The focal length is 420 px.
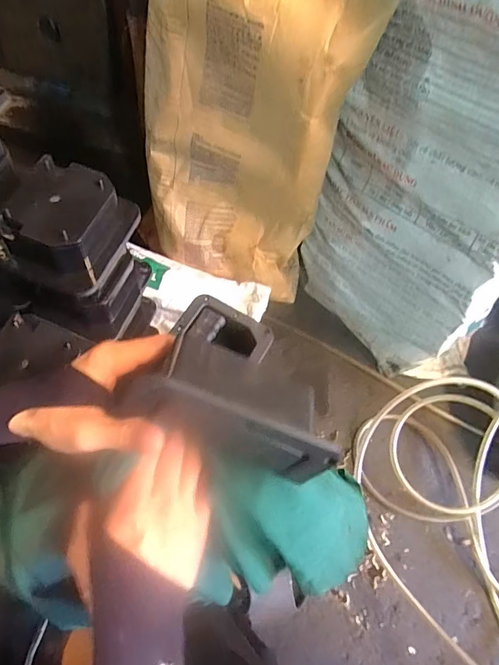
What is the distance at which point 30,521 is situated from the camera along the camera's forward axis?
0.325 m

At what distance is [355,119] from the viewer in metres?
0.700

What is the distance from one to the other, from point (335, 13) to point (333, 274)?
1.553ft

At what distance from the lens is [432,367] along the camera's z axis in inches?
38.59

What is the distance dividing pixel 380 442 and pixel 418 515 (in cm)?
14.3

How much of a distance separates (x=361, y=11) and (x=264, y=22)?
0.387 ft

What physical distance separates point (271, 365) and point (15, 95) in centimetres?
101.2

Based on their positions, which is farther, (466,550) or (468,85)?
(466,550)

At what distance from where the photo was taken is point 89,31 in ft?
3.378

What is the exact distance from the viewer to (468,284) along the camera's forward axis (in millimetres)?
708

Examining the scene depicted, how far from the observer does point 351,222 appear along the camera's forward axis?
81.9 centimetres

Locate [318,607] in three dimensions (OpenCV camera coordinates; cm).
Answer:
(11.4, 47.4, 73.2)

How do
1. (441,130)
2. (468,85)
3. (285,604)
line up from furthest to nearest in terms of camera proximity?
1. (285,604)
2. (441,130)
3. (468,85)

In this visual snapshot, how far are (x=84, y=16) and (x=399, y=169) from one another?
871 mm

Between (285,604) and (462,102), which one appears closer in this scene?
(462,102)

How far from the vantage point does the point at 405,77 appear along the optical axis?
0.611 metres

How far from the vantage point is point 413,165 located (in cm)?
67.1

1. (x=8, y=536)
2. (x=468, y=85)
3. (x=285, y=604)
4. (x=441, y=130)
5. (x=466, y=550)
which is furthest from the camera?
(x=466, y=550)

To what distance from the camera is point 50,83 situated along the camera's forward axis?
3.695 feet

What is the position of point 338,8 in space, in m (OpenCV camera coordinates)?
(0.106, -0.402, 0.556)

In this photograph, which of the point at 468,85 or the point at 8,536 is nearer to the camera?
the point at 8,536

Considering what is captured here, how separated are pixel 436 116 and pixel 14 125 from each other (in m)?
1.120

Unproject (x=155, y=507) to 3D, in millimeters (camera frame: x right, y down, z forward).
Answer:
(-66, 122, 287)
